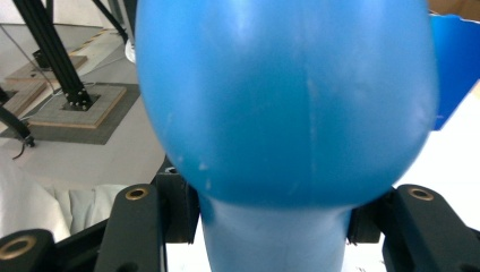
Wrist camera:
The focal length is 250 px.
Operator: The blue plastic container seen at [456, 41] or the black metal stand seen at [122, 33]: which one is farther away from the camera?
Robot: black metal stand
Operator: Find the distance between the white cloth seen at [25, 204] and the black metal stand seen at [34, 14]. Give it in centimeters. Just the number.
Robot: 127.5
